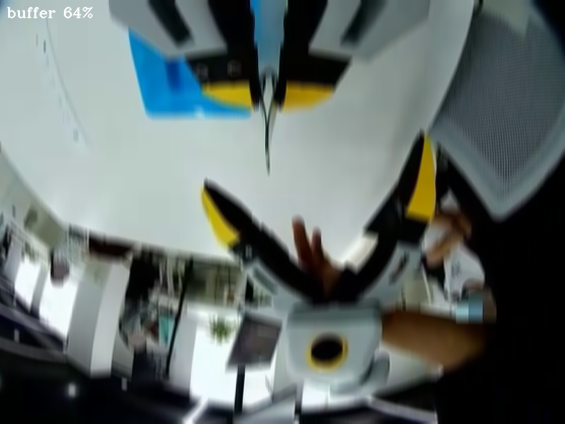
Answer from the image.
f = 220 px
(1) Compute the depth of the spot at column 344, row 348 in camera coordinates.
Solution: 4.8 inches
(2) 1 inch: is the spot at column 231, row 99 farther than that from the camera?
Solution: yes
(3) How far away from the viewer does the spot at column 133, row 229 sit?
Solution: 21.2 inches
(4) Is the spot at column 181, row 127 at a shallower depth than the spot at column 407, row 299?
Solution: yes
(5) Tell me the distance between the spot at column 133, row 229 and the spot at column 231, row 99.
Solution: 24.7 inches
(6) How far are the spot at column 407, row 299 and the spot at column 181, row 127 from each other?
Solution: 150.1 inches
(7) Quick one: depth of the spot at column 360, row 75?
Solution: 7.7 inches
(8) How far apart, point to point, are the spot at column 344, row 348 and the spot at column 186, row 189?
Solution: 14.4 inches
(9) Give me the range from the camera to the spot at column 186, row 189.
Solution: 14.8 inches
